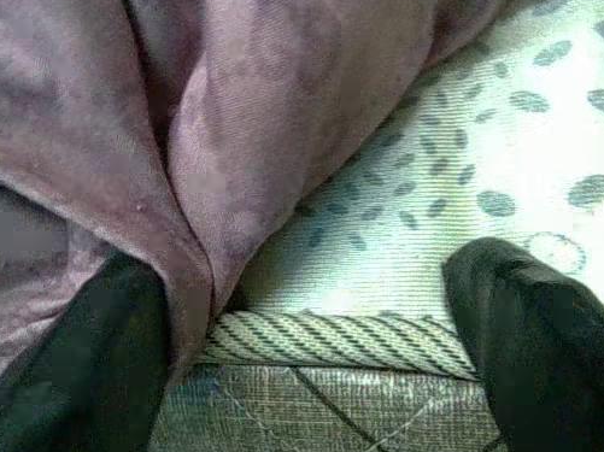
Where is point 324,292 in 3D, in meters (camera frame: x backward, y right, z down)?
(-0.105, 0.005, 0.014)

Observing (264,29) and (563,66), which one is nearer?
(264,29)

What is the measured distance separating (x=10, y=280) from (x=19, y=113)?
36 mm

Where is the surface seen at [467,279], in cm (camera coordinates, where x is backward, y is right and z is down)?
(-9.3, 3.1, 1.0)

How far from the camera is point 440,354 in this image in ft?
0.311

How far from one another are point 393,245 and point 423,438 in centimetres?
3.9

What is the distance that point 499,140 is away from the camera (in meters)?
0.115

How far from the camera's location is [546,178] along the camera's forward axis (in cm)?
10.9

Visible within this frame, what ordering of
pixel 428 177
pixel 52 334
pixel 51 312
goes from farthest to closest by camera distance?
pixel 428 177, pixel 51 312, pixel 52 334

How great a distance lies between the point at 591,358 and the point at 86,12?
0.086m

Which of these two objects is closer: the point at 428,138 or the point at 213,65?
the point at 213,65

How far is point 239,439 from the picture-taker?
0.104 meters

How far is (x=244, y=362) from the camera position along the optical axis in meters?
0.099

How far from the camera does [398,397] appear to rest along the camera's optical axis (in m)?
0.096

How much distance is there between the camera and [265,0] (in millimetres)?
72

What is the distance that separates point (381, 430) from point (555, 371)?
39 mm

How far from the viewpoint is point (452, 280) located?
10.0 centimetres

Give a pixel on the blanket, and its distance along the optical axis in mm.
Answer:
(235, 123), 77 mm
